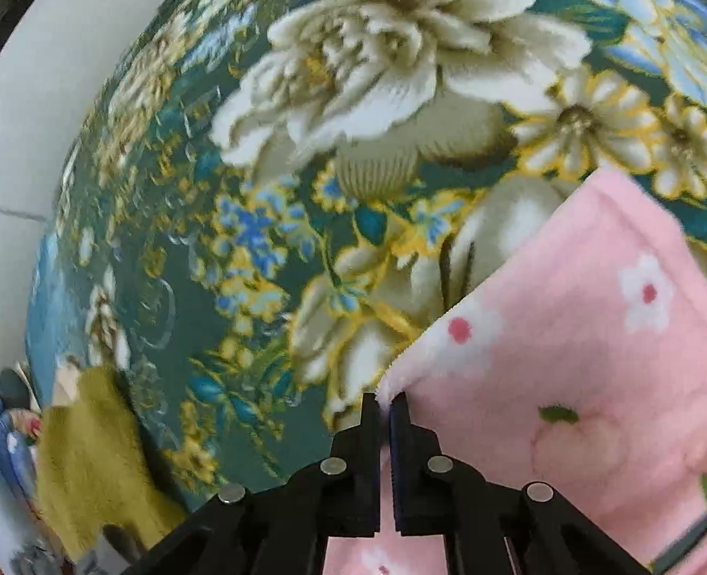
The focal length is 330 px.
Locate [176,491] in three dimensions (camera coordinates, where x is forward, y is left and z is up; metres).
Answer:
(0.239, 0.182, -0.195)

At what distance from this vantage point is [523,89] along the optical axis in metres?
0.140

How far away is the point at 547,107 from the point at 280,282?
0.609 feet

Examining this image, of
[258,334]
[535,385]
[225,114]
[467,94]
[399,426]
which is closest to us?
[399,426]

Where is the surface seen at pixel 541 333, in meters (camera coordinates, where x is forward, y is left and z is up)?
(0.115, -0.076, -0.018)

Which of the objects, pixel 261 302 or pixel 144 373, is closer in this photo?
pixel 261 302

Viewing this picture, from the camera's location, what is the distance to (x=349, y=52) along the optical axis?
0.194 m

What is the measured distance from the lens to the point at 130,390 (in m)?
0.280

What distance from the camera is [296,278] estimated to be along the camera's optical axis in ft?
0.619

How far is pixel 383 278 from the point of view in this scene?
164 millimetres

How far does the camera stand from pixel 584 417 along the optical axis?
109 millimetres

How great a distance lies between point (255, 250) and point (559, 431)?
20.1 cm

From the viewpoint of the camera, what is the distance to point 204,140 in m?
0.252

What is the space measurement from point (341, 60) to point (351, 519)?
0.850 feet

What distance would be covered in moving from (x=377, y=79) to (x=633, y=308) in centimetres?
19.4

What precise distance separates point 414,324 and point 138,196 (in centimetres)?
33.6

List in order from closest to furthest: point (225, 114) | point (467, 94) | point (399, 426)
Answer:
point (399, 426) < point (467, 94) < point (225, 114)

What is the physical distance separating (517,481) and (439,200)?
141mm

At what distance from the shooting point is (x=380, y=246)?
167mm

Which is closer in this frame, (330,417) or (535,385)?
(535,385)

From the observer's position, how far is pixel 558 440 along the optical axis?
11.1 centimetres

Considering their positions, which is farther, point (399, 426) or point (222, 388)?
point (222, 388)

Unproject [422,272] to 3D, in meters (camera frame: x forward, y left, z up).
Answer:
(0.156, -0.033, 0.007)
